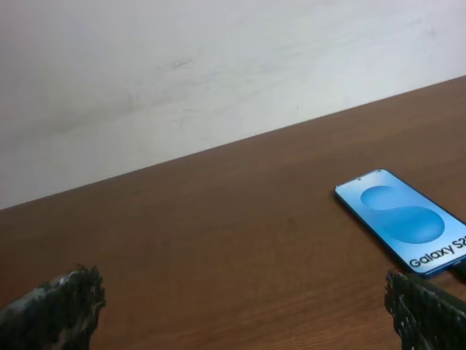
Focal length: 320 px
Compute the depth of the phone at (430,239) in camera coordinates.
29.4 centimeters
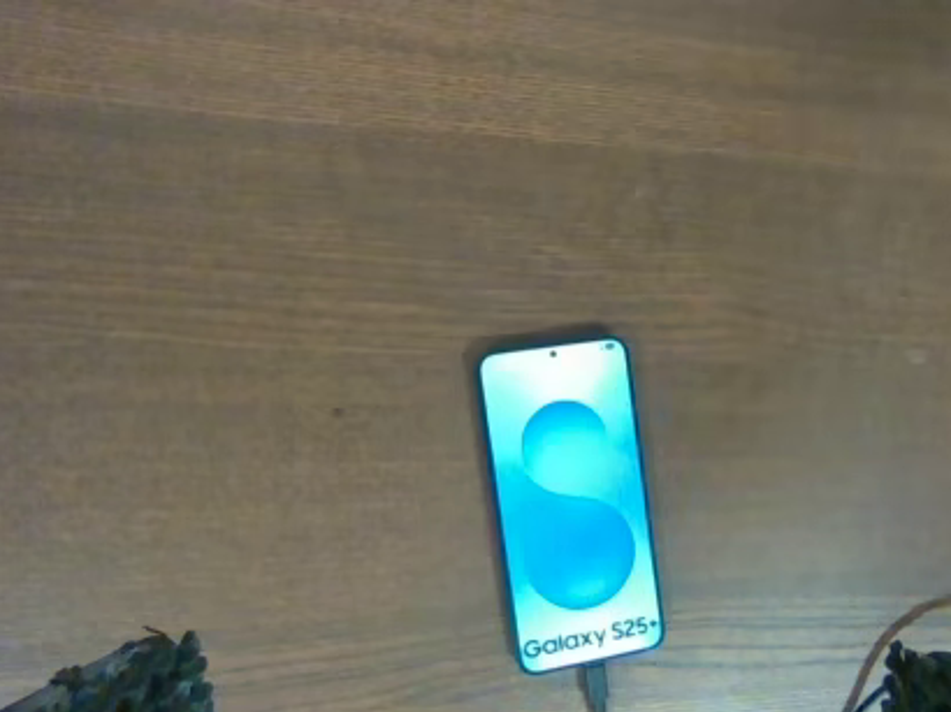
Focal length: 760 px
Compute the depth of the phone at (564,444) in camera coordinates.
36.5 centimeters
